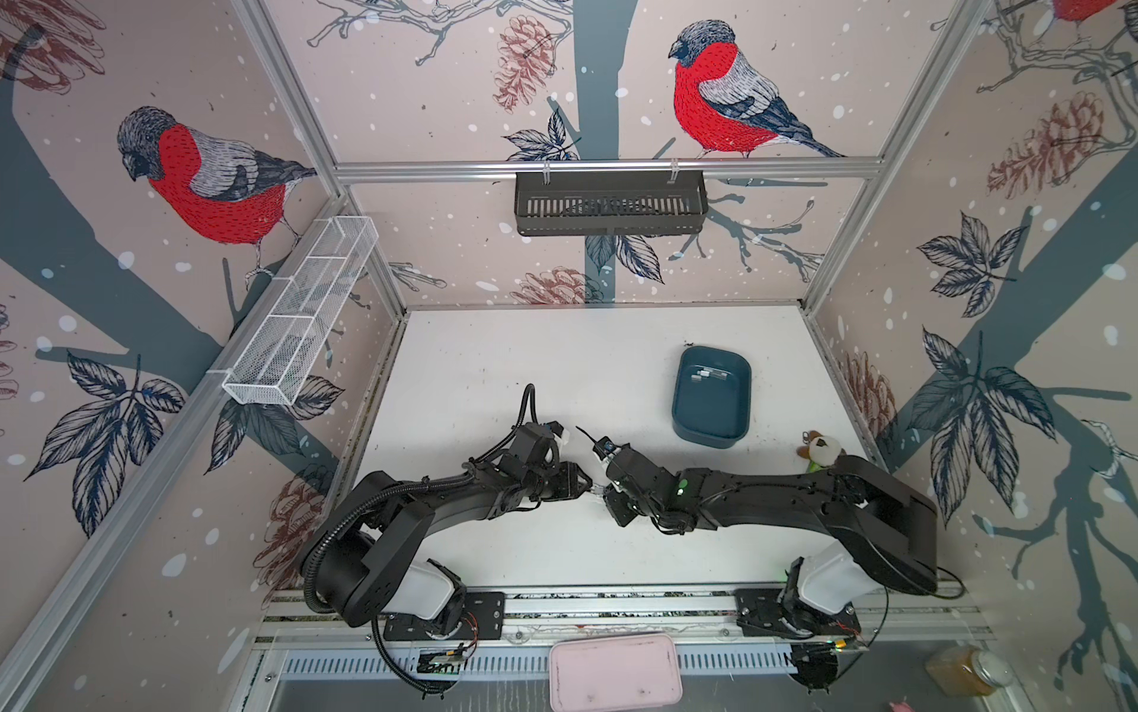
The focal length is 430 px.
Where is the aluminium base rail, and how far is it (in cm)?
(726, 631), 73.0 cm
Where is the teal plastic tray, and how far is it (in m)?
(712, 390), 1.048 m
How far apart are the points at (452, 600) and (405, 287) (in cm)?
85.6
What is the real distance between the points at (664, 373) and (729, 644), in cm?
56.1
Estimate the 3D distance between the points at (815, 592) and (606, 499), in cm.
33.1
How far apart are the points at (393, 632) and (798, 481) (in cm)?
70.1
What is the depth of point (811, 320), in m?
1.265
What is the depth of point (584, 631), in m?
0.734
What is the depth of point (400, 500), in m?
0.492
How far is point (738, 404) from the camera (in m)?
1.013
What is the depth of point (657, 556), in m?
0.820
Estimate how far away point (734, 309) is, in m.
1.262
